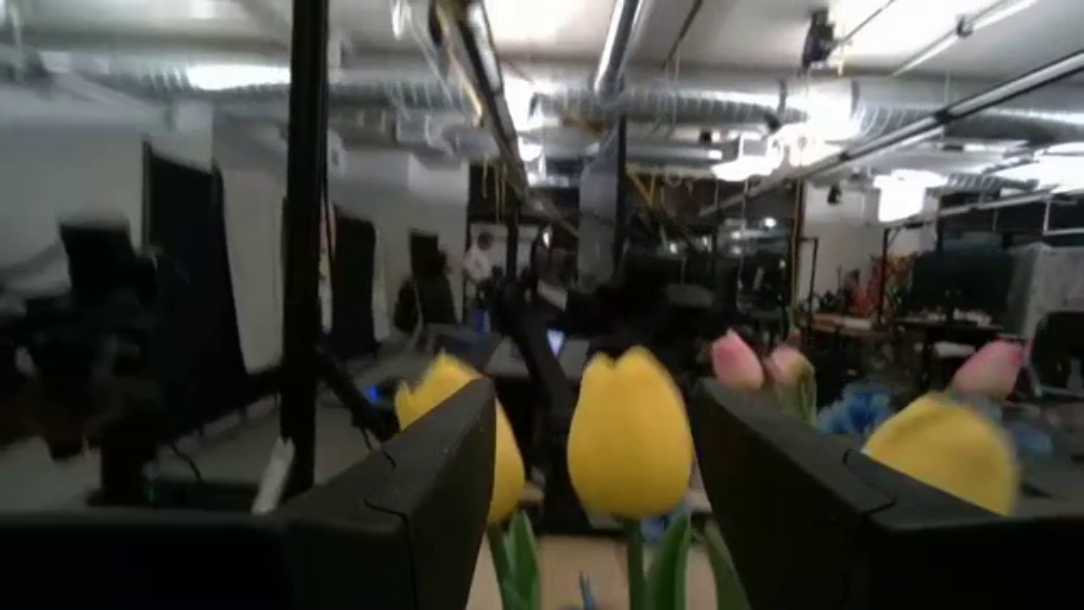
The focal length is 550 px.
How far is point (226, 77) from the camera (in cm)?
392.1
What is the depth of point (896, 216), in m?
5.03
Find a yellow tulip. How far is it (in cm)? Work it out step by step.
Location: (630, 438)
Edge pixels: (630, 349), (630, 517)
Span in the image = 517 - 349 = 168 px
True span ≈ 4.8 cm
Depth = focal length * true span / span in the image = 550 * 4.8 / 168 = 15.7 cm
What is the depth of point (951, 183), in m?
4.88
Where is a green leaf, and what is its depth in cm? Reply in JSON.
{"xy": [671, 553], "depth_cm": 17.3}
